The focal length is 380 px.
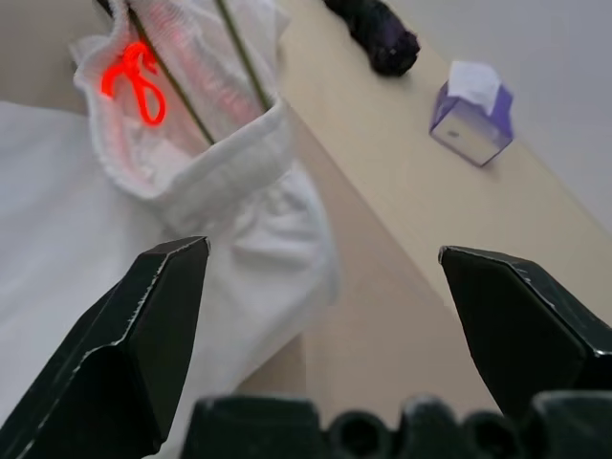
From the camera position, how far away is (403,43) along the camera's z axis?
507 mm

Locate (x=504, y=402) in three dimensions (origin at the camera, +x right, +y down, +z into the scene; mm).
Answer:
(40, 35, 75)

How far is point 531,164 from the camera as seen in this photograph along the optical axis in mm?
587

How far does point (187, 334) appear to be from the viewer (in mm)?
82

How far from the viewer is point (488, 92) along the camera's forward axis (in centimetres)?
50.5

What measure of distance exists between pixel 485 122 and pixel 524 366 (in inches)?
18.56

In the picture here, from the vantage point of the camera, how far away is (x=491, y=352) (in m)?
0.080

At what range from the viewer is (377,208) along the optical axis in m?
0.392

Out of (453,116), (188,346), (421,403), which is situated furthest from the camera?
(453,116)

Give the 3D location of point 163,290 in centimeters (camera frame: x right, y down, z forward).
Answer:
(-2.5, 1.1, 6.9)

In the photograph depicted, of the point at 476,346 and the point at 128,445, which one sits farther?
the point at 476,346

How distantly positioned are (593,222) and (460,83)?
0.302 m

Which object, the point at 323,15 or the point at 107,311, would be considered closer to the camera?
the point at 107,311

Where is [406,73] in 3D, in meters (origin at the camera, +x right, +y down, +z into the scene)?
(0.158, -0.236, 0.576)

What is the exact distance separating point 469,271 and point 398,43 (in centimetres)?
49.6

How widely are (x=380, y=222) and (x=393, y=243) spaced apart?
2.5 centimetres

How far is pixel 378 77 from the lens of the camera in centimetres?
53.7

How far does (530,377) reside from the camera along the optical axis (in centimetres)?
6.8

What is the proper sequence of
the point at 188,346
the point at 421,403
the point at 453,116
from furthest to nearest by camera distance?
1. the point at 453,116
2. the point at 188,346
3. the point at 421,403

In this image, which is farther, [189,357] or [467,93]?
[467,93]

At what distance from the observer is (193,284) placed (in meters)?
0.089

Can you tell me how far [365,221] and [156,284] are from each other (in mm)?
319

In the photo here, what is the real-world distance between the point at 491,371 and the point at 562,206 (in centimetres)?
59.2
